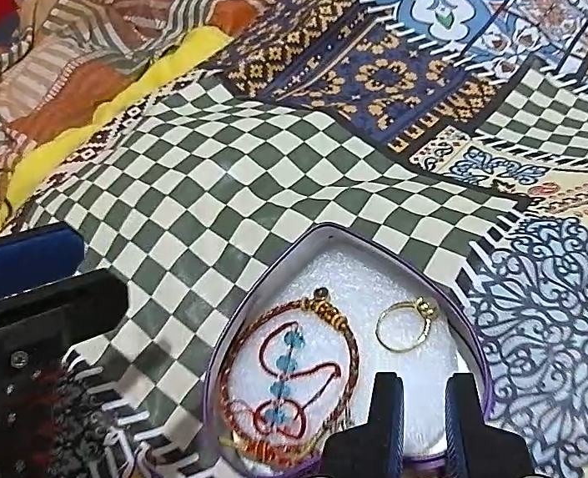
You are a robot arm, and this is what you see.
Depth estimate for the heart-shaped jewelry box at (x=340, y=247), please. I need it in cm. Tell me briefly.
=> It's 21cm away.
